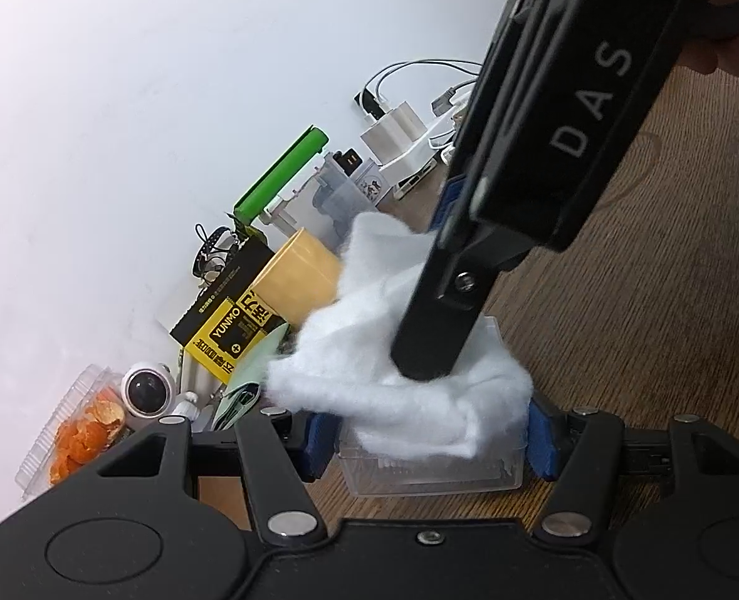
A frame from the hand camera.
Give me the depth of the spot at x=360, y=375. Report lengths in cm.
12.4 cm
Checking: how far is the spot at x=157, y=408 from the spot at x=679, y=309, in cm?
62.2 cm
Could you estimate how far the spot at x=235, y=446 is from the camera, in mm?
100 mm
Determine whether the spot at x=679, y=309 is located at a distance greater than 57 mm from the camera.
yes
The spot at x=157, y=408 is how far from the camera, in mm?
587 mm
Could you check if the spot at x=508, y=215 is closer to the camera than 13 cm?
yes
